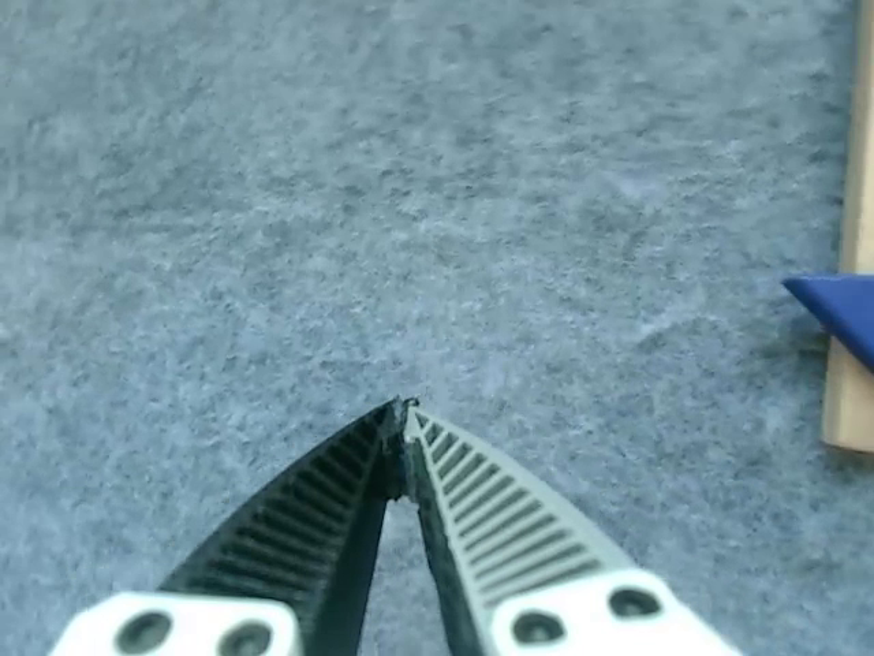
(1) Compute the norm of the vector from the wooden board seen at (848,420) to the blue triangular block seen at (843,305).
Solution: 2.6 centimetres
